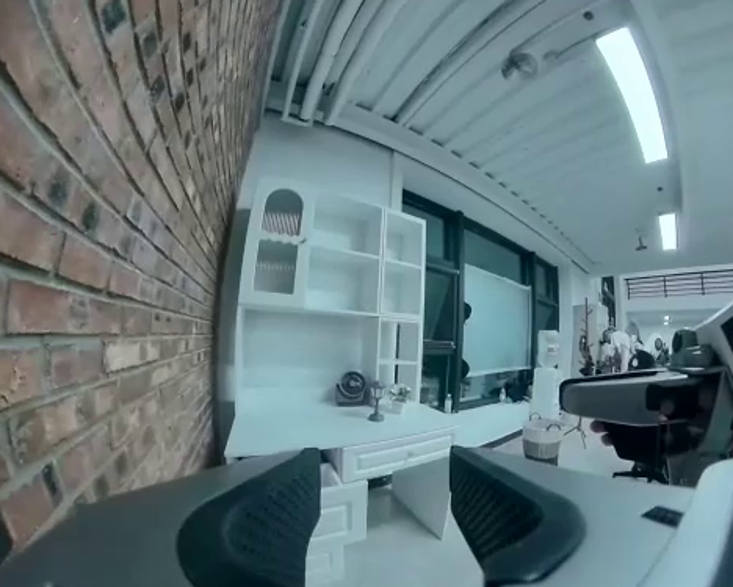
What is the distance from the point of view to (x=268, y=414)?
986mm

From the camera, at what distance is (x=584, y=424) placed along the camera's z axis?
210.8 cm

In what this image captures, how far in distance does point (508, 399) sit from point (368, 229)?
2.70 meters

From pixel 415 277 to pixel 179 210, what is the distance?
1.24m

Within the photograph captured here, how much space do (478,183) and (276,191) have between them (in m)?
2.03

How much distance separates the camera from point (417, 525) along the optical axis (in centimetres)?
101.0

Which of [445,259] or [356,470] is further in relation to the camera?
[445,259]

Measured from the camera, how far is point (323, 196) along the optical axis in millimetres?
1298

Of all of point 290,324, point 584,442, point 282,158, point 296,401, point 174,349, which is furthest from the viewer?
point 584,442

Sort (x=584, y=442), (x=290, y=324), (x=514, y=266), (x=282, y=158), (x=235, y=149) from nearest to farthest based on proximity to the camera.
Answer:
(x=235, y=149), (x=290, y=324), (x=282, y=158), (x=584, y=442), (x=514, y=266)

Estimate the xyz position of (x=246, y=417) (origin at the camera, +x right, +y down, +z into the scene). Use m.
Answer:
(-0.546, 0.533, 0.916)

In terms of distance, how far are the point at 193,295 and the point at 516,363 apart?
354.1cm

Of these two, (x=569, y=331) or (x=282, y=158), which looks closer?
(x=282, y=158)

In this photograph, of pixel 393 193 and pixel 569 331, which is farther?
pixel 569 331

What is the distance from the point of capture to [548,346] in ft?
7.88

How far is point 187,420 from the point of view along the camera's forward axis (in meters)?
0.60

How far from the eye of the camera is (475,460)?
0.07 m

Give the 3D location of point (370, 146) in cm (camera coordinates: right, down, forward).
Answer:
(1.8, -122.0, 185.7)

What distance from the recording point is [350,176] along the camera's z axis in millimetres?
1727

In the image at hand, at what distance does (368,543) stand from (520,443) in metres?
2.14

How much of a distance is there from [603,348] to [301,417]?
15.303 ft

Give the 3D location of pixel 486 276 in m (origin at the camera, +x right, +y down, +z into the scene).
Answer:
(1.468, -0.244, 2.744)

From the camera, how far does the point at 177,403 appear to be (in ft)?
1.77
